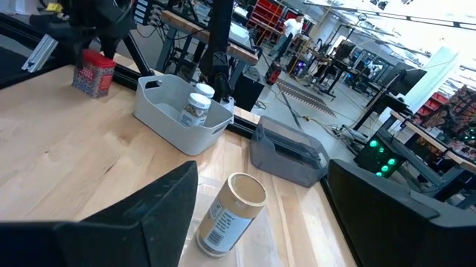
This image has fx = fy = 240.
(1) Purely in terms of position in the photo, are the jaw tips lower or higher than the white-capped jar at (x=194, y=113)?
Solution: lower
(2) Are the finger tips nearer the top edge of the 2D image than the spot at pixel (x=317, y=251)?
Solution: yes
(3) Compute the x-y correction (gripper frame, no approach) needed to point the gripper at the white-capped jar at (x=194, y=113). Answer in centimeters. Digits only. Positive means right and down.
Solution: [-9.7, 7.5]
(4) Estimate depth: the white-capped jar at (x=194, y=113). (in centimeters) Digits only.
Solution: 47.7
